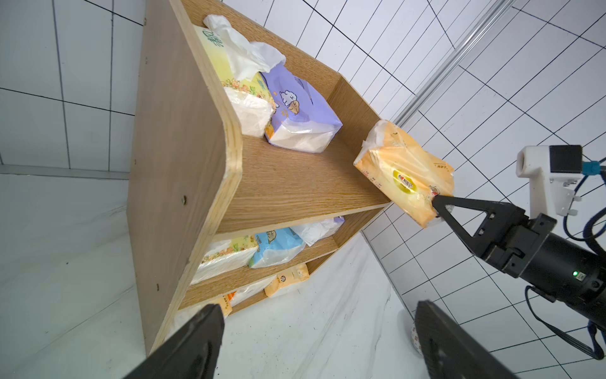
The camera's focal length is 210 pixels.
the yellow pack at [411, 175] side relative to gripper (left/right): right
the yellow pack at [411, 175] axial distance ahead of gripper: 17.7 cm
